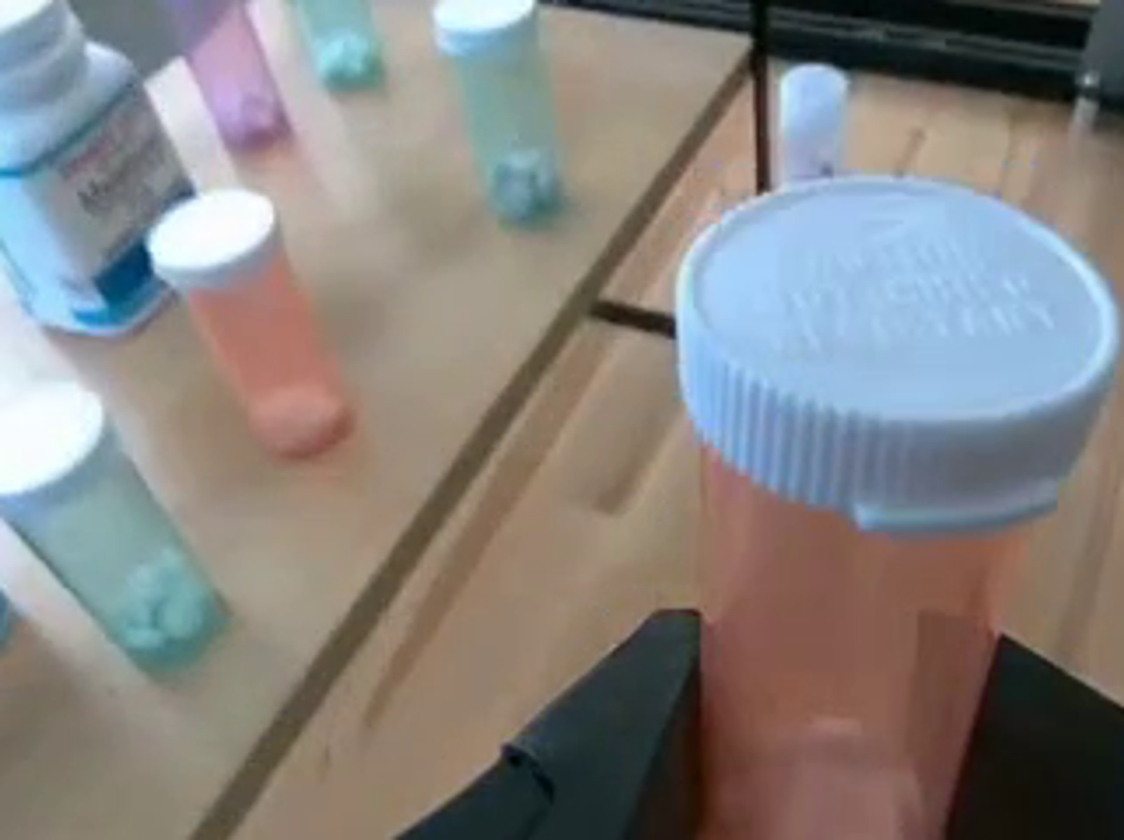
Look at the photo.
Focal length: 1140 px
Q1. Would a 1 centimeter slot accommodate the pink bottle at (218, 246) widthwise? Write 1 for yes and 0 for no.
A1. 0

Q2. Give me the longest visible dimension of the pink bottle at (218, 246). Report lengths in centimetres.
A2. It comes to about 6.5 centimeters.

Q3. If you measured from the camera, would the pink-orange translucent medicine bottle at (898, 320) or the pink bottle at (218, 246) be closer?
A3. That's the pink-orange translucent medicine bottle.

